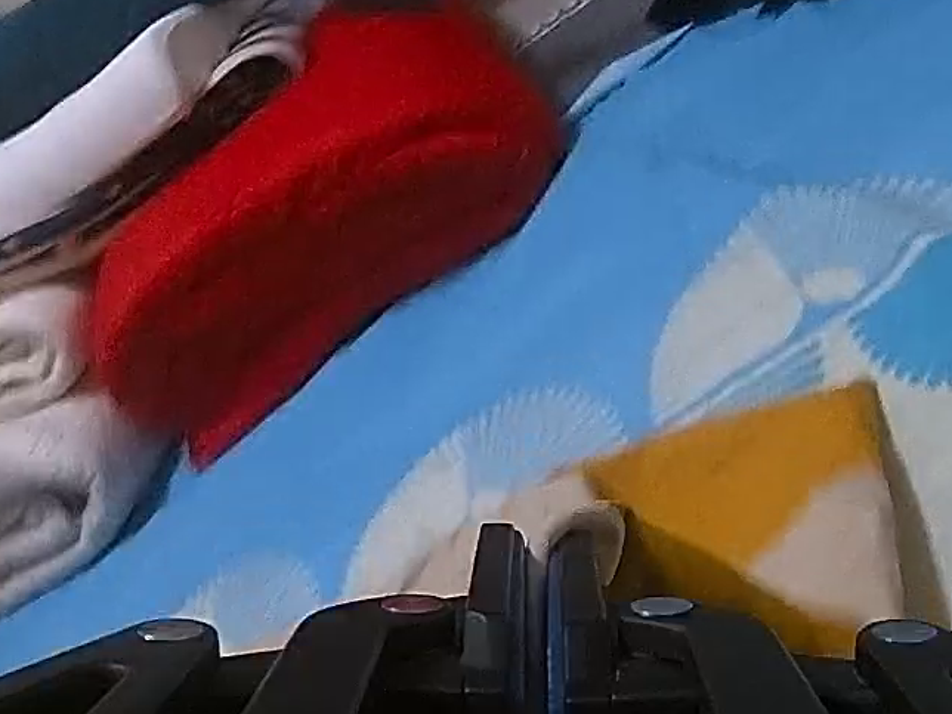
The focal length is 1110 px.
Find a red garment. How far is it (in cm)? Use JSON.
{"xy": [413, 142], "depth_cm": 109.0}
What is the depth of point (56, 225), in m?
1.202
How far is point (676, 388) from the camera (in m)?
0.759
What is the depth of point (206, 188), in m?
1.136
